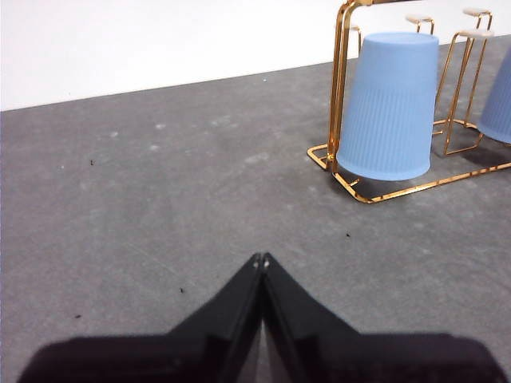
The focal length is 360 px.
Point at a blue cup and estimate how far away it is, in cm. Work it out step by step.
Location: (387, 127)
Edge pixels: (381, 180), (393, 32)
Apparent size = sqrt((393 - 381)^2 + (180 - 32)^2) = 148 px
Real size: about 11.6 cm
Depth = focal length * real size / apparent size = 360 * 11.6 / 148 = 28.2 cm
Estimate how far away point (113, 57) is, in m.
0.658
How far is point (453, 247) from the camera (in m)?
0.299
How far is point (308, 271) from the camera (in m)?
0.283
